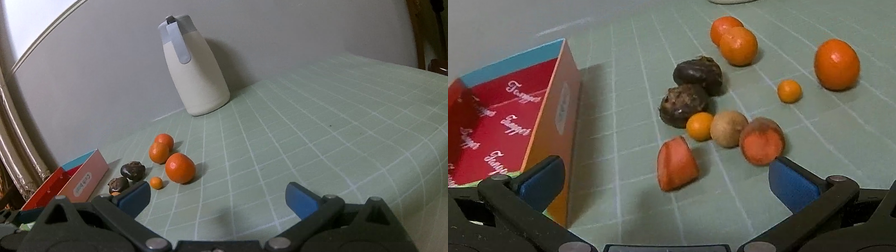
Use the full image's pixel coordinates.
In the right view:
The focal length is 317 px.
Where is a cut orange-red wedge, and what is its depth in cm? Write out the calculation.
Position in the image: (677, 165)
Opposite edges: (664, 143), (683, 186)
Apparent size = sqrt((683 - 664)**2 + (186 - 143)**2) = 47 px
Physical size ~ 3.2 cm
Distance = focal length * physical size / apparent size = 317 * 3.2 / 47 = 21.6 cm
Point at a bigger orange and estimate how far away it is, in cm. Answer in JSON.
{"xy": [837, 64], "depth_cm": 23.3}
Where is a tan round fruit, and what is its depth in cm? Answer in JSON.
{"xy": [729, 129], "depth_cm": 22.0}
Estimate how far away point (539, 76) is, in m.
0.388
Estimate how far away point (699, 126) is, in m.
0.239
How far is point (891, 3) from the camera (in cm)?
37.6
